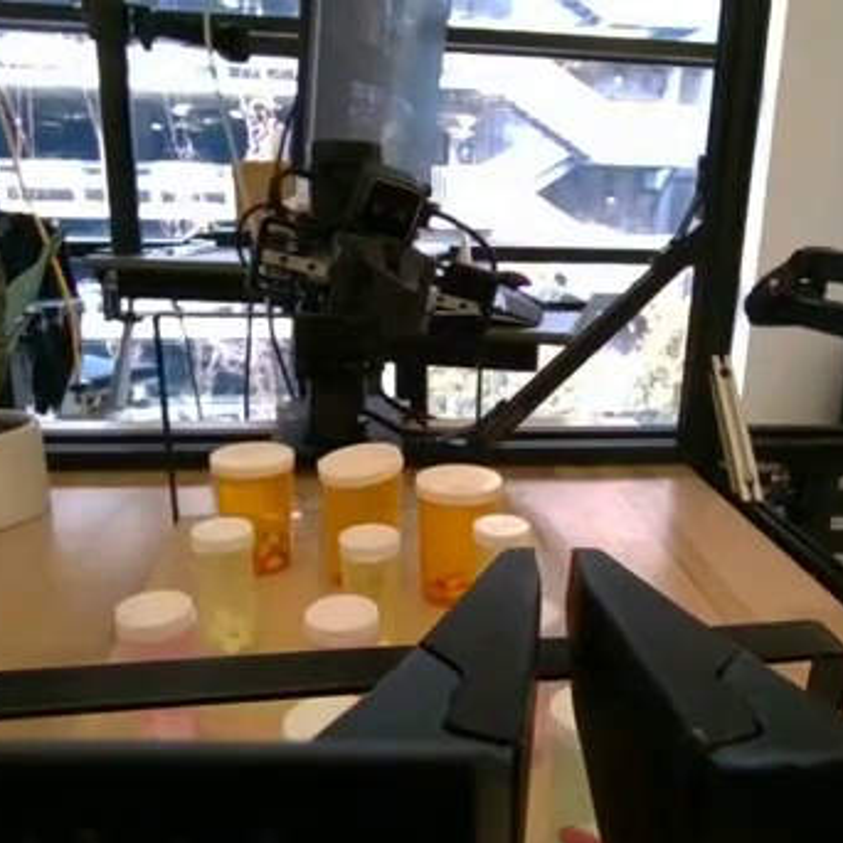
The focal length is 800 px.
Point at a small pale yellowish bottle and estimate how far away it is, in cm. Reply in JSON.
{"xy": [225, 533], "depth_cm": 35.7}
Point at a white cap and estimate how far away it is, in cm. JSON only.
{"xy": [341, 617], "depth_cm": 28.7}
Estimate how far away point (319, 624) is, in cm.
28.4
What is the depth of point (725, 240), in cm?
74.6
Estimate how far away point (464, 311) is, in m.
0.635
